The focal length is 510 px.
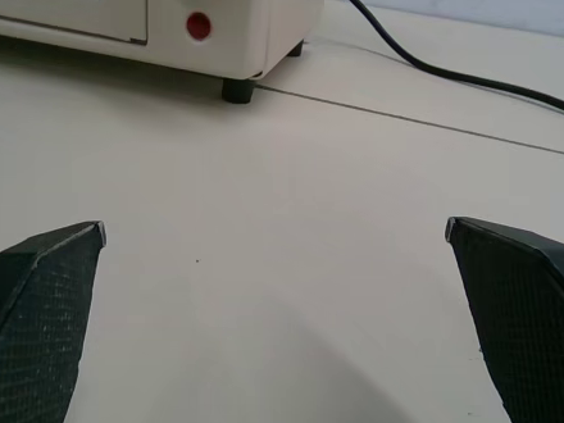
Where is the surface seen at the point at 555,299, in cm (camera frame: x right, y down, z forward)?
(3.8, 1.2, 7.1)

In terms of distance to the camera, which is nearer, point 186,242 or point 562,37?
point 186,242

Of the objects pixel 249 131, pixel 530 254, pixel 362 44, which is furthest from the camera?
pixel 362 44

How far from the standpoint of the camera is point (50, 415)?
0.235 feet

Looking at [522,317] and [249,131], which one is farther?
[249,131]

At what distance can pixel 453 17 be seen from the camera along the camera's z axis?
1.893 feet

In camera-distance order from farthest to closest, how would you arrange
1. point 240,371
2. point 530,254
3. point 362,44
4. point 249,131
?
point 362,44 > point 249,131 > point 240,371 > point 530,254

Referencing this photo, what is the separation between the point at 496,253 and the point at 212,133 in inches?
7.70

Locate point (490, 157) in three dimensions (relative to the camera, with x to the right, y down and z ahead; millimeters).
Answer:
(105, -28, 260)

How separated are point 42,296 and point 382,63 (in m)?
0.355

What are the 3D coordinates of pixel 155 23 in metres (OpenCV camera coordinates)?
(-0.064, -0.096, 0.254)

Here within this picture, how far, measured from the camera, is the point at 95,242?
0.317ft

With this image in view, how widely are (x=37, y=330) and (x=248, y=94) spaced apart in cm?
23.7

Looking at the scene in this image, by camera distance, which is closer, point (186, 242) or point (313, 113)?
point (186, 242)

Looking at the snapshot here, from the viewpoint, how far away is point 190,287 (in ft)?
0.499

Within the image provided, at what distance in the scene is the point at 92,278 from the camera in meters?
0.095

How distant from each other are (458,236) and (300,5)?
25.0cm

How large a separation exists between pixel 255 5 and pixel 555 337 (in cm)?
22.1

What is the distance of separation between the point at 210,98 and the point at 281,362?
20.5 centimetres

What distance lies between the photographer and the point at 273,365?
0.428 feet

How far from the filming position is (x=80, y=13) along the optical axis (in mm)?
266

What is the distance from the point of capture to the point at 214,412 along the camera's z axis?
0.117 meters

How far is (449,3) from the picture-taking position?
22.28 inches
